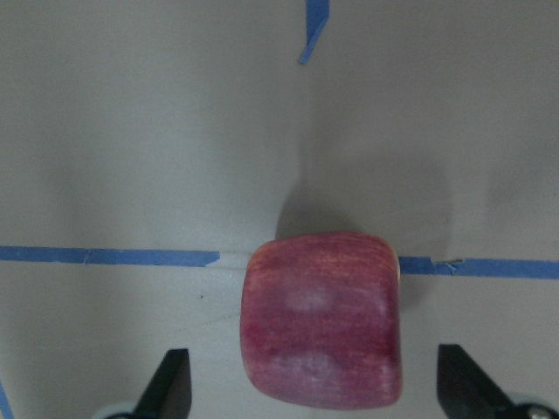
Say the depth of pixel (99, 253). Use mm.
236 mm.
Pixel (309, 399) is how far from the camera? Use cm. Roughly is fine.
16 cm.
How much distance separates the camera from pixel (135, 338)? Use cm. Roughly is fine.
25 cm.
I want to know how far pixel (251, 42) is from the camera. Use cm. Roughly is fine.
18 cm.
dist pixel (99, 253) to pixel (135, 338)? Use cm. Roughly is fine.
6 cm.
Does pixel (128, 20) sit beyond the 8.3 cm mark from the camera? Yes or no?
Yes.
